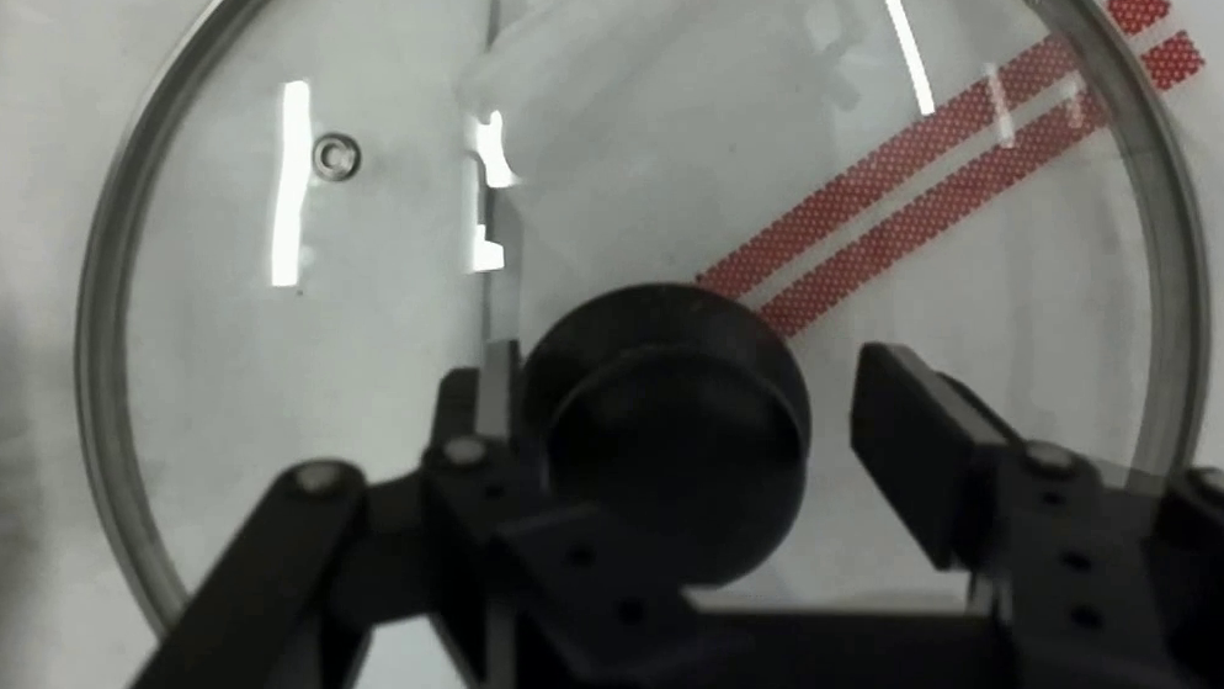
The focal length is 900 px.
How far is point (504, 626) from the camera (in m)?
0.100
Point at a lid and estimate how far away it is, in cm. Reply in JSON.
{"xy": [757, 81], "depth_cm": 19.9}
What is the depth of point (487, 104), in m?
0.199
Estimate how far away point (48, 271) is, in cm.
20.5
